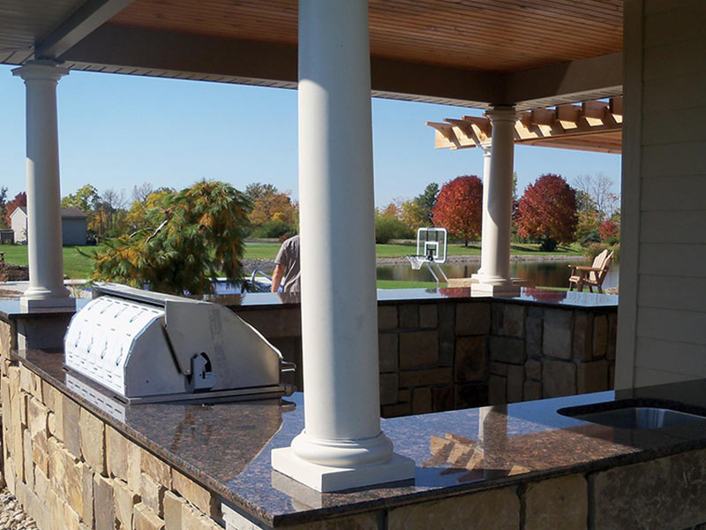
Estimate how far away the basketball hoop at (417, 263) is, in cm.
1421.9
